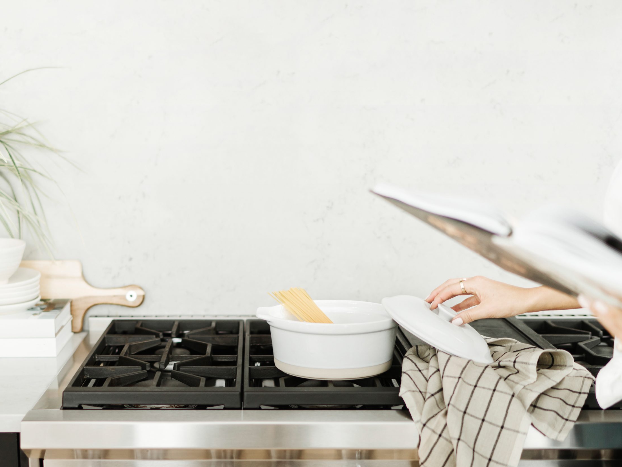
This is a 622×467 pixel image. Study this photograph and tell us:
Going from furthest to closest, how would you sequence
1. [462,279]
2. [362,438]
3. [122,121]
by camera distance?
[122,121]
[462,279]
[362,438]

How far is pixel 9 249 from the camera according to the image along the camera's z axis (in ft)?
3.65

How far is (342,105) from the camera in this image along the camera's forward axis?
4.31 ft

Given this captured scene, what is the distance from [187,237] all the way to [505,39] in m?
0.95

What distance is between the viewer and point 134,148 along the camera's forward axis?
4.23ft

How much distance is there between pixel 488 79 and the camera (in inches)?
52.5

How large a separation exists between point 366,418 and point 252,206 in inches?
26.0

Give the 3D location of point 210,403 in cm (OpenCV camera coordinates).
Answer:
(-17, 28, 87)

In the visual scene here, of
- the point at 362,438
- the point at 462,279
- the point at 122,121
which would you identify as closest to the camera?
the point at 362,438

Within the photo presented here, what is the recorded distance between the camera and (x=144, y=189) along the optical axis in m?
1.31

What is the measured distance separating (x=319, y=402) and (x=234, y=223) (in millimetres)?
594

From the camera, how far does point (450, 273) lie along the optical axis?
1403mm

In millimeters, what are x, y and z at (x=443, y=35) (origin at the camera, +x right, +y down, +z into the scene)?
(333, -496, 1313)

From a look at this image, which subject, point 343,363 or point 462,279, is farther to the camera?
point 462,279

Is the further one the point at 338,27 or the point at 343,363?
the point at 338,27

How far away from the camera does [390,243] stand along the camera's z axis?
1376mm

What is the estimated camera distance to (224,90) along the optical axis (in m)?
1.29

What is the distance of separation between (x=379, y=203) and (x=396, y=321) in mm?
492

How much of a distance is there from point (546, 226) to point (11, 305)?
1121 millimetres

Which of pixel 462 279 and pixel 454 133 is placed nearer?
pixel 462 279

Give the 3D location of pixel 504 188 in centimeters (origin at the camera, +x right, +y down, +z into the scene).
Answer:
(51, -12, 137)

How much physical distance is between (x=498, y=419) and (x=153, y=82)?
1.05 m

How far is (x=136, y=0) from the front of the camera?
1.25 m
